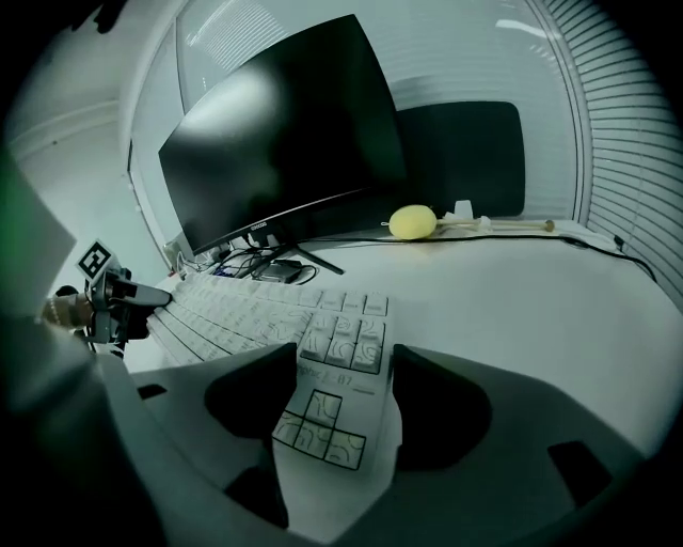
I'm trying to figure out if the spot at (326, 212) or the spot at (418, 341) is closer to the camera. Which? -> spot at (418, 341)
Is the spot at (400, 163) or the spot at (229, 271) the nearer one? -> spot at (400, 163)
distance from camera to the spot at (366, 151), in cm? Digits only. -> 22.5
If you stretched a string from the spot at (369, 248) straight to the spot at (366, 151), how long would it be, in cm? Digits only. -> 17.4
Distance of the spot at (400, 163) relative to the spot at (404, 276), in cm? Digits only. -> 18.1
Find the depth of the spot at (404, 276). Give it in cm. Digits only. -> 20.7
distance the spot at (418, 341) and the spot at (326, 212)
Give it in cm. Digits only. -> 36.7
